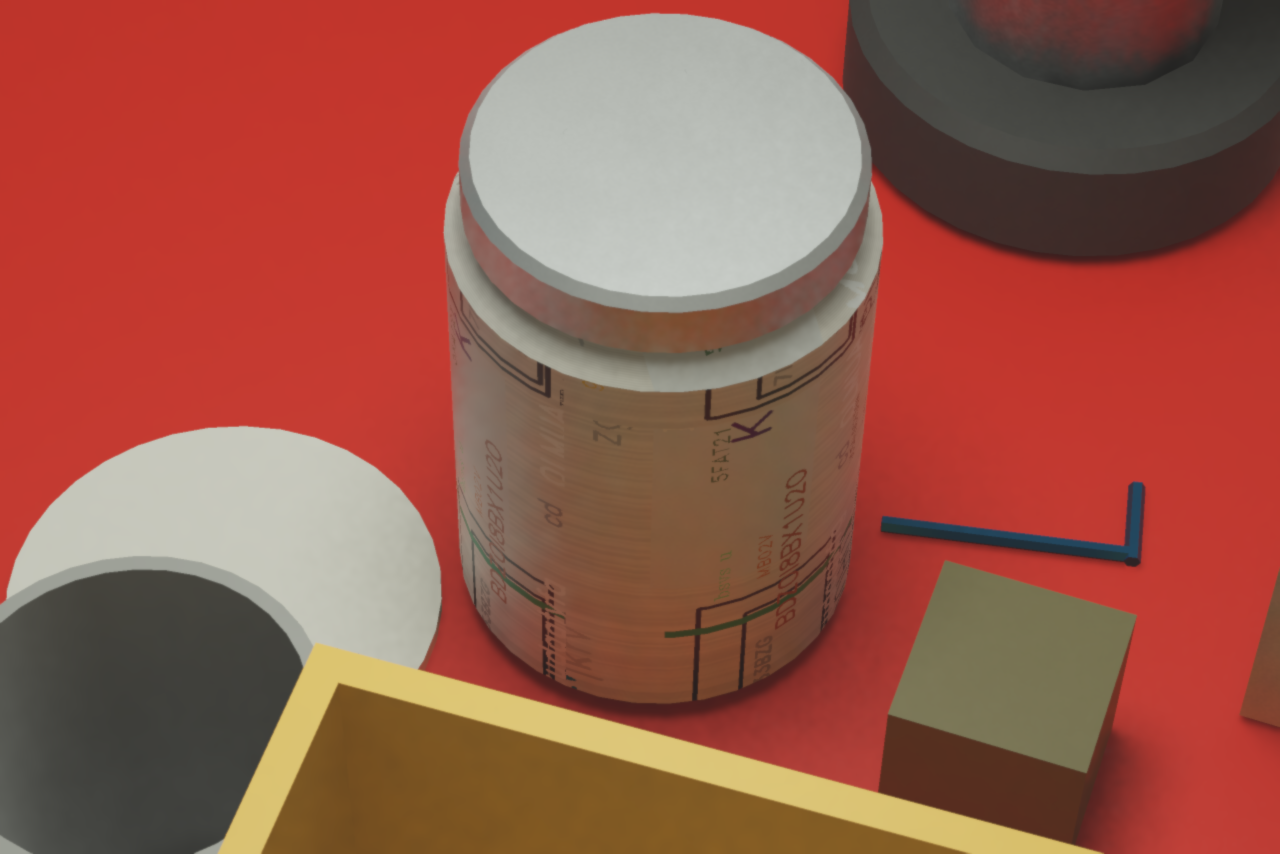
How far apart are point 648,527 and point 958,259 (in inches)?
6.34

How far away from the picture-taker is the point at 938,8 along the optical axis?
75.1 cm

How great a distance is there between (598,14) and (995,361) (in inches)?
5.63

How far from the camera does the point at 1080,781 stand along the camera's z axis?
61.6 cm

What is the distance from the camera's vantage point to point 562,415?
23.54 inches

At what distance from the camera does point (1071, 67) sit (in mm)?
731

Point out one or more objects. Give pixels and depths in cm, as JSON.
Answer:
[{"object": "hex key", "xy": [1038, 541], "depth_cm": 69.3}, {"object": "block", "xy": [1006, 703], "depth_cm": 62.3}]

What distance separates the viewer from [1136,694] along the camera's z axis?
2.207ft

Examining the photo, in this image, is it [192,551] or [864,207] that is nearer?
[864,207]

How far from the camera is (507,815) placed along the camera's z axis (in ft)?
1.778

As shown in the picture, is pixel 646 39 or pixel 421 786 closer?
pixel 421 786

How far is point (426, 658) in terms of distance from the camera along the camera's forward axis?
67.3 cm

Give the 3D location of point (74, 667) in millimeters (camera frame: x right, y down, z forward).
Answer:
(-103, 44, 591)

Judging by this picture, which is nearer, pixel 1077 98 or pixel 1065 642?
pixel 1065 642

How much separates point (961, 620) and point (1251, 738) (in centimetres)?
7.4

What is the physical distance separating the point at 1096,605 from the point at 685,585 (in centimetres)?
8.1

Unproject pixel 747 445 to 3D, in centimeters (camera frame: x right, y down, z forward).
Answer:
(2.0, 0.3, 60.3)

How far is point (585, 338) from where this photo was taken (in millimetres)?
584
